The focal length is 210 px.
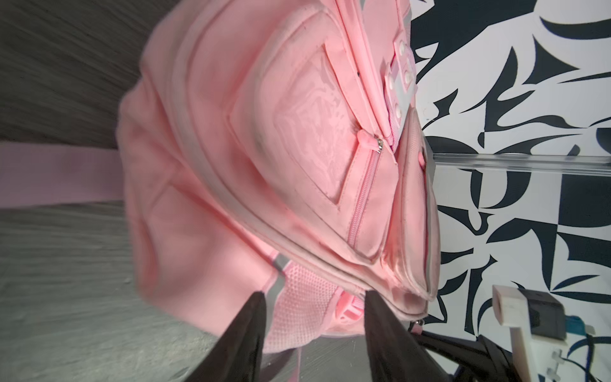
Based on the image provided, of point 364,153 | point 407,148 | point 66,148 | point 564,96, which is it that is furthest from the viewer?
point 564,96

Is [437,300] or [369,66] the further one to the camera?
[437,300]

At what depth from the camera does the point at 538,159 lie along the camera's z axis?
0.589m

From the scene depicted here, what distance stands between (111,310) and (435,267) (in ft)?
0.952

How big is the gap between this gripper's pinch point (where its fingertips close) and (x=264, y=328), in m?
0.022

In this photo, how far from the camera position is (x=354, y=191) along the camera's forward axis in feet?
0.597

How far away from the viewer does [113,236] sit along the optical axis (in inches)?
4.60

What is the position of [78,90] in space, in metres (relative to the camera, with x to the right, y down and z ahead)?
(-0.112, -0.042, 0.103)

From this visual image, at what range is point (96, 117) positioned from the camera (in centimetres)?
10.8

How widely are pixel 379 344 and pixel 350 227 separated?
98 millimetres

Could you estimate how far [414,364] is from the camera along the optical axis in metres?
0.058

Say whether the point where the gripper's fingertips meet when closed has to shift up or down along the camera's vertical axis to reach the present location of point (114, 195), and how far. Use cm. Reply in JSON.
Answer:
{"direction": "up", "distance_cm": 4.5}

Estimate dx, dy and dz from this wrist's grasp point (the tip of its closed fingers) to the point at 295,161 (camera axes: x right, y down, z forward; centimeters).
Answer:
(-0.9, -6.4, 3.6)

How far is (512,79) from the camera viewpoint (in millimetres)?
389

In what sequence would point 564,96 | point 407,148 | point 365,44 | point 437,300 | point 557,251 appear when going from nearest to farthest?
1. point 365,44
2. point 407,148
3. point 564,96
4. point 557,251
5. point 437,300

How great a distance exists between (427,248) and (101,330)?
27.1cm

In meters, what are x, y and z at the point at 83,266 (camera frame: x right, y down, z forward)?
(-0.117, 0.040, 0.109)

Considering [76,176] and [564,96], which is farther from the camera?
[564,96]

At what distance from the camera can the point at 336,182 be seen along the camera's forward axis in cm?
17.0

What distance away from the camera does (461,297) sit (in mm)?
636

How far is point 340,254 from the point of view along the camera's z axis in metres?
0.147

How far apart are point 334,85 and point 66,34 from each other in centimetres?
14.6

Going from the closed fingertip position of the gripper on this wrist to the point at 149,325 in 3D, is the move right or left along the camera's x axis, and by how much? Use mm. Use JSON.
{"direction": "left", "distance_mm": 101}

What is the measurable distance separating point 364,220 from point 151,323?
0.162 meters

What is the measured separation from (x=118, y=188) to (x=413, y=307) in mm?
268

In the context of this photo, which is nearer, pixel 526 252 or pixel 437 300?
pixel 526 252

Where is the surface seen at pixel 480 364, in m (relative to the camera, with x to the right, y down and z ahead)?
(0.162, 0.163, 0.206)
